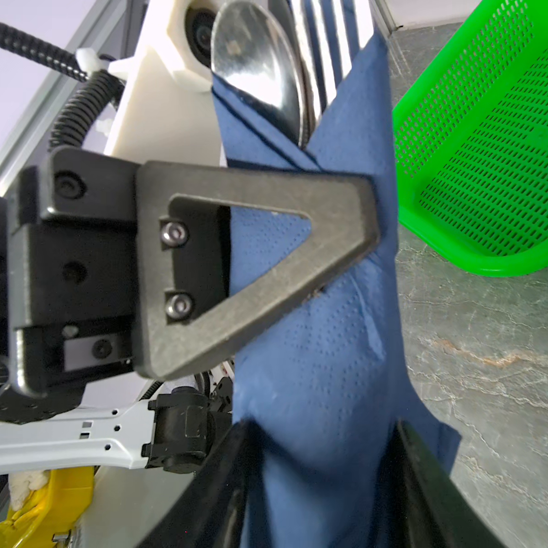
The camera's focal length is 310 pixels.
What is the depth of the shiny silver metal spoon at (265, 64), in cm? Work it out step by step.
True size: about 1.8 cm
Opposite edges: (243, 92), (288, 39)
Size in the image = sqrt((288 - 243)^2 + (92 - 39)^2) = 70 px
Distance = focal length * true size / size in the image = 310 * 1.8 / 70 = 8.0 cm
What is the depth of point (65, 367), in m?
0.092
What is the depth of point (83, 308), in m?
0.092
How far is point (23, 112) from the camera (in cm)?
41.8
